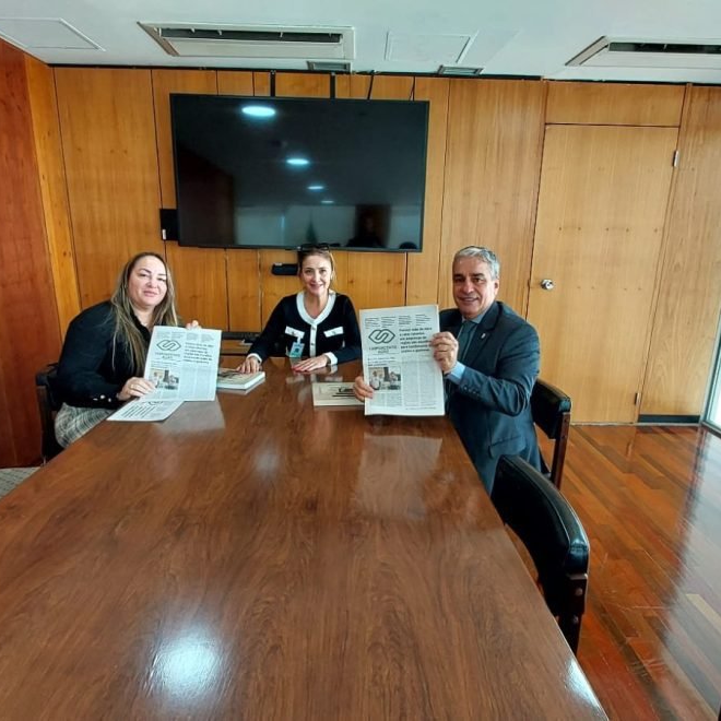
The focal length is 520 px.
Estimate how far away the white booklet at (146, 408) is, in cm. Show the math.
Endpoints: (107, 419), (184, 401)
True span ≈ 26.2 cm
Apparent span = sqrt((184 - 107)^2 + (419 - 401)^2) = 79 px
Distance = focal length * true span / apparent span = 520 * 26.2 / 79 = 172.5 cm
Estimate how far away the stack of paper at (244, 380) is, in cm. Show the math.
Endpoints: (217, 379), (264, 381)
True span ≈ 18.7 cm
Apparent span = sqrt((264 - 217)^2 + (381 - 379)^2) = 47 px
Distance = focal length * true span / apparent span = 520 * 18.7 / 47 = 206.9 cm
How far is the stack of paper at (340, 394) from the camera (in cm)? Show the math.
Endpoints: (312, 402), (362, 402)
True span ≈ 18.7 cm
Apparent span = 362 - 312 = 50 px
Distance = focal length * true span / apparent span = 520 * 18.7 / 50 = 194.5 cm
